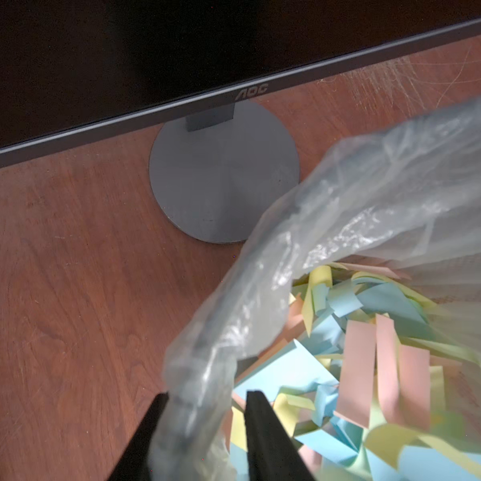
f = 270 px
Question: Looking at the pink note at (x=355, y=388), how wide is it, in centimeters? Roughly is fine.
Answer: 2

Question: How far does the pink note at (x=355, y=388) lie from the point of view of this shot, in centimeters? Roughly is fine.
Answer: 17

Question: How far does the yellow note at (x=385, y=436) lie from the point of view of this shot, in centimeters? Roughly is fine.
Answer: 17

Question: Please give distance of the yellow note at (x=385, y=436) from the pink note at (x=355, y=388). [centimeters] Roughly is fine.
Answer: 3

